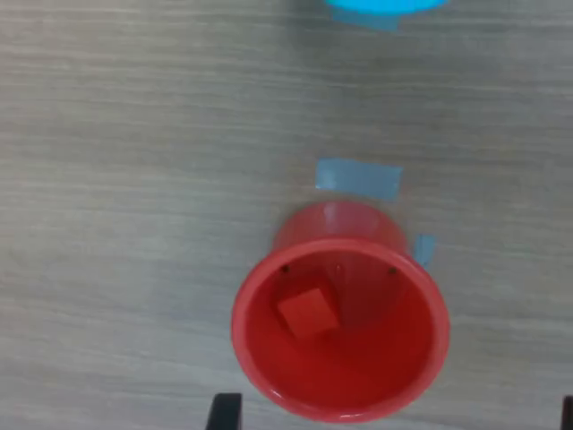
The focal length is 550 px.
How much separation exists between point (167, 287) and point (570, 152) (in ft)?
0.752

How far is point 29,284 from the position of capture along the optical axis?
13.18 inches

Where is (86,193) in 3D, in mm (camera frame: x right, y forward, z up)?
(-111, 308, 13)

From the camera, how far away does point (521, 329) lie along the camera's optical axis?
31.2 cm

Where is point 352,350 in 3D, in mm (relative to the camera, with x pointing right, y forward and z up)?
(36, 297, -72)

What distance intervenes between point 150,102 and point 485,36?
16.7 cm

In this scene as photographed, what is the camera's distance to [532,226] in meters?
0.289

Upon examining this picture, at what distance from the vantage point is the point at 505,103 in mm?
268

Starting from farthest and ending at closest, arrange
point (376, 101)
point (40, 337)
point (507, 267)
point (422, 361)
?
point (40, 337)
point (507, 267)
point (376, 101)
point (422, 361)

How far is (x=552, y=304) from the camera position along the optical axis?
30.5cm

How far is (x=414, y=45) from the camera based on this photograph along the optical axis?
0.262 meters

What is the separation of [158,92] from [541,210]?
206 millimetres

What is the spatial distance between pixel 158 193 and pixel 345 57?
124 millimetres

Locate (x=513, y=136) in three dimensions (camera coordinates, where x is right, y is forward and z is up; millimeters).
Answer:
(113, 273, 40)

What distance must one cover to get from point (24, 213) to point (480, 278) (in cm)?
26.0

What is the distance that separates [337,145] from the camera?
11.16 inches

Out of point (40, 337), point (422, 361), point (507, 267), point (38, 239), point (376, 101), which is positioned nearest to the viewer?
point (422, 361)

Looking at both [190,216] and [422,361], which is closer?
[422,361]

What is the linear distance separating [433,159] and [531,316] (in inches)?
4.27

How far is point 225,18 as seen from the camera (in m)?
0.266

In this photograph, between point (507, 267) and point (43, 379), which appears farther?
point (43, 379)

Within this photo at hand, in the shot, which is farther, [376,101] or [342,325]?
[342,325]

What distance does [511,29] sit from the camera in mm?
255
